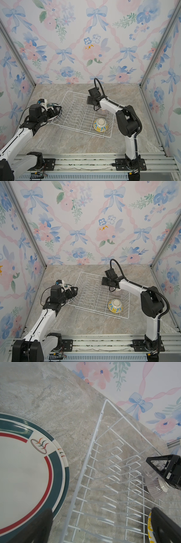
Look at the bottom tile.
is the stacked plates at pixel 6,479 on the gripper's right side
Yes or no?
No.
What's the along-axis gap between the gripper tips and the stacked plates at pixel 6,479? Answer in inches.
2.6 inches.
